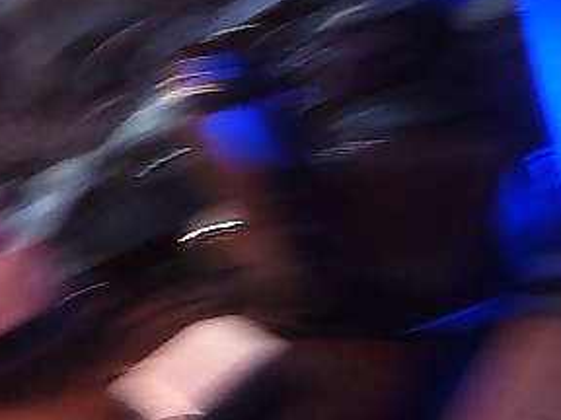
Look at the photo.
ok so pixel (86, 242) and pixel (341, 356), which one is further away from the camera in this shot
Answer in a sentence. Between pixel (86, 242) and pixel (341, 356), the object deeper in the scene is pixel (86, 242).
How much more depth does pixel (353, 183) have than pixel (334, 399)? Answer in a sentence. Pixel (353, 183) is farther from the camera than pixel (334, 399) by 26.6 cm.
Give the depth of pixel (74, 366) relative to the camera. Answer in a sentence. From the lens, pixel (74, 366) is about 73.7 cm away.
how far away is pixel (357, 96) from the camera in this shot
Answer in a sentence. The camera depth at pixel (357, 96) is 100.8 cm.
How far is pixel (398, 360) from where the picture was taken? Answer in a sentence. As far as I can tell, pixel (398, 360) is 59.2 cm from the camera.
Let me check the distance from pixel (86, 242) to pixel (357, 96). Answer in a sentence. The distance from pixel (86, 242) to pixel (357, 96) is 34.9 cm.
